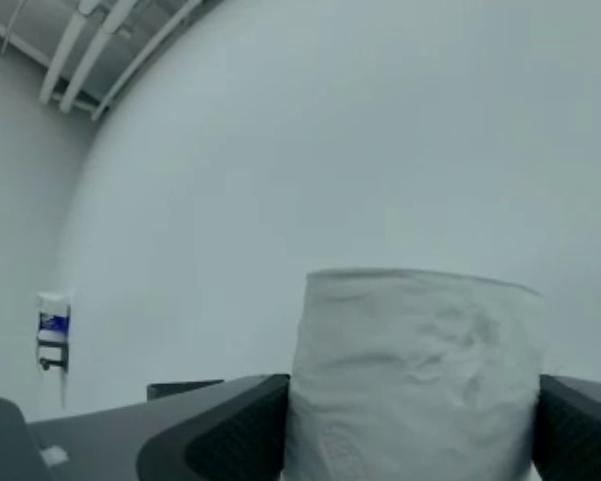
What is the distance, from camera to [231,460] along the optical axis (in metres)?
0.079

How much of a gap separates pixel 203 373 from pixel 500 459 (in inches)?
13.78

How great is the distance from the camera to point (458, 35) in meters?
0.232

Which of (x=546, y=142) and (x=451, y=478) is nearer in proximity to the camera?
(x=451, y=478)

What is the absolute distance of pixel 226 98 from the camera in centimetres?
54.0

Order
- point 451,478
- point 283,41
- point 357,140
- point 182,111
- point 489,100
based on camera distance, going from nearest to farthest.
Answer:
1. point 451,478
2. point 489,100
3. point 357,140
4. point 283,41
5. point 182,111

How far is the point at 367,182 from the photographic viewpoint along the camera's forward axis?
0.844ft

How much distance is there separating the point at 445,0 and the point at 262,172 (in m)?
0.315

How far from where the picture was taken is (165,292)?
1.524 ft

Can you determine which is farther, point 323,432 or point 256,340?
point 256,340

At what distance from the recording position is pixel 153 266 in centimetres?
51.8

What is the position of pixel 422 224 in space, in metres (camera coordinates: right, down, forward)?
(0.093, -0.012, 0.210)

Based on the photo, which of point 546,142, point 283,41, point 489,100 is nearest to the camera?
point 546,142

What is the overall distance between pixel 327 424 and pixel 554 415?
7.7 cm

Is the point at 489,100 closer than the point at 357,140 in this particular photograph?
Yes

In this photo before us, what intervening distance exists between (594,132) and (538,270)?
0.387 ft

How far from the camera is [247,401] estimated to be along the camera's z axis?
0.091 m

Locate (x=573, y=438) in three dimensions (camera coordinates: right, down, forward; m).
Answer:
(0.074, 0.063, 0.050)

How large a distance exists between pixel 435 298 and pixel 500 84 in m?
0.227

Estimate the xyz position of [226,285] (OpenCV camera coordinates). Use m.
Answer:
(-0.088, 0.052, 0.358)

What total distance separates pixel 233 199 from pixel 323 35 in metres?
0.281

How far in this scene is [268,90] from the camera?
438 millimetres

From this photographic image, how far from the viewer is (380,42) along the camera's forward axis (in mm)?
305
